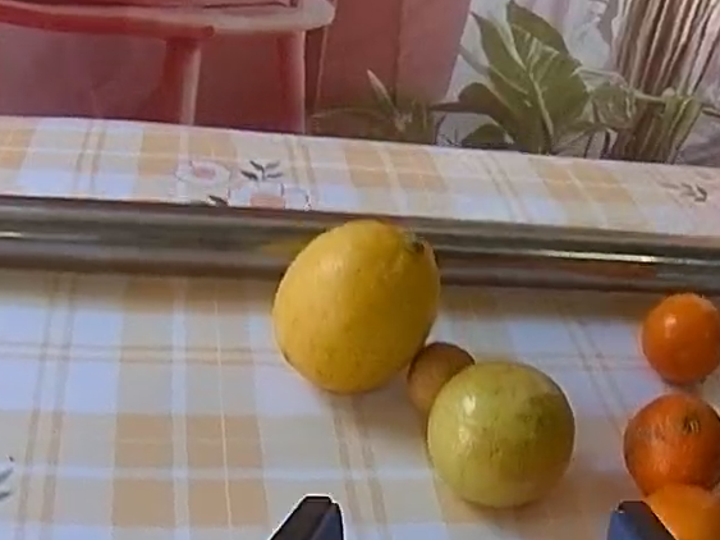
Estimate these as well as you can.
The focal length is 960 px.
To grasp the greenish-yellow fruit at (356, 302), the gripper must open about 5.1 cm.
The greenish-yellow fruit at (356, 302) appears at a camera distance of 31.2 cm.
